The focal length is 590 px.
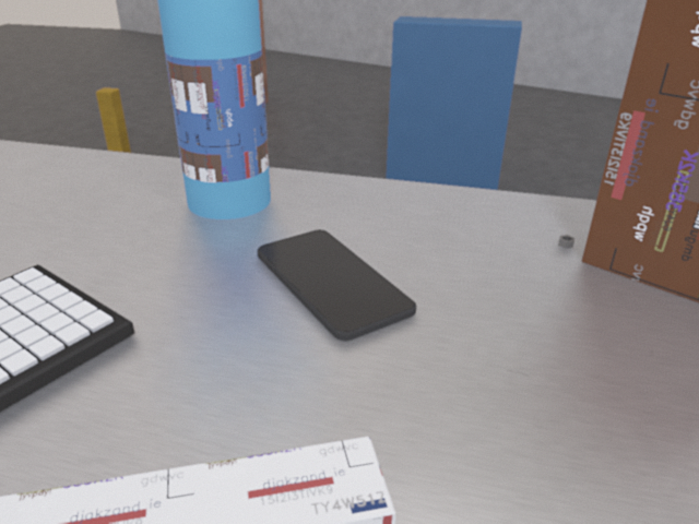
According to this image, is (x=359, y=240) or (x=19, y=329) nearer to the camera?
(x=19, y=329)

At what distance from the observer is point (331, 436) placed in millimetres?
352

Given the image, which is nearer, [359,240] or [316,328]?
[316,328]

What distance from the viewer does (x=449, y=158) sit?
2.115 metres

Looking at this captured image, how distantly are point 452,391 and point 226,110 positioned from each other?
1.052ft

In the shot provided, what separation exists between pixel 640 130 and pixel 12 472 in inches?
18.78

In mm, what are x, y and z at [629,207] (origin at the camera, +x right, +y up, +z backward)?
(223, 43, -481)

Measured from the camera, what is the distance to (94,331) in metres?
0.411

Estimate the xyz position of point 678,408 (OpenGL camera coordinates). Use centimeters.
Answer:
(20.5, -9.1, -37.7)

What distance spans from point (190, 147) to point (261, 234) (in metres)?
0.106

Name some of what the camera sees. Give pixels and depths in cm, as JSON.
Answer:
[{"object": "phone", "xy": [335, 284], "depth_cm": 47.7}]

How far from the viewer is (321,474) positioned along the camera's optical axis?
0.943 feet

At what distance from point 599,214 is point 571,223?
9.2cm

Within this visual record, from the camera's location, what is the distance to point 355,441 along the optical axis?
12.03 inches

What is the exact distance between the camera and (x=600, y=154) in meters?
2.651

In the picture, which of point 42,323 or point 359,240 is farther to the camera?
point 359,240

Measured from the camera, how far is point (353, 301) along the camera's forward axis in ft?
1.498

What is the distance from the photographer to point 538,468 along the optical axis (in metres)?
0.335
